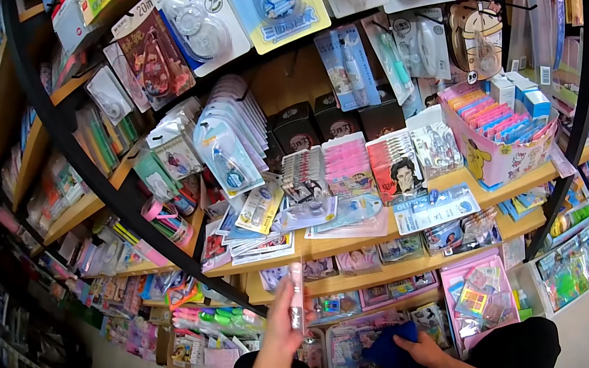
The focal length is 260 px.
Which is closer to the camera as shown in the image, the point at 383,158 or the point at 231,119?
the point at 231,119

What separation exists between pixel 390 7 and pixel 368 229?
1.282 feet

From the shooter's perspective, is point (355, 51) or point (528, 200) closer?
point (355, 51)

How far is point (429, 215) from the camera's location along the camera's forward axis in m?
0.411

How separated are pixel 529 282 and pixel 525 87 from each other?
0.721 meters

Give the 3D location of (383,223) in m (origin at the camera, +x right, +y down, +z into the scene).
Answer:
(0.163, 0.074, 0.451)

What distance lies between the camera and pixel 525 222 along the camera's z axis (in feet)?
1.507

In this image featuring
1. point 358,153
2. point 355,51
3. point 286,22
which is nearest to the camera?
point 286,22

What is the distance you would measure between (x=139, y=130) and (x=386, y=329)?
71.6 cm

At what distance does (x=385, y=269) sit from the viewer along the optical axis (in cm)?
59.6

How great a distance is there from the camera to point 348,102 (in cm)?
44.5

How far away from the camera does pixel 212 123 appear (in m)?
0.382

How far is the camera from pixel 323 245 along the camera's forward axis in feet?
1.594

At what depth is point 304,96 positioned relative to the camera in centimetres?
57.3

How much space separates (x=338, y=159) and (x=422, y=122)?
19.8cm

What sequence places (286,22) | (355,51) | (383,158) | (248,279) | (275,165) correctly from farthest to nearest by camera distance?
(248,279), (275,165), (383,158), (355,51), (286,22)

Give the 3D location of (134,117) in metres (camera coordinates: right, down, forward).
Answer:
(-0.408, -0.155, 0.537)

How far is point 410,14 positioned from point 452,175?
1.060 feet

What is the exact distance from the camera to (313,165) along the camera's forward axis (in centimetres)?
52.6

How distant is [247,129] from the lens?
0.446 metres

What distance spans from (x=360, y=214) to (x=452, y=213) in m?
0.174

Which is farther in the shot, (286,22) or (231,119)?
(231,119)

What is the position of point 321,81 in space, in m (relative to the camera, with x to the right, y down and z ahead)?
(0.054, -0.229, 0.539)
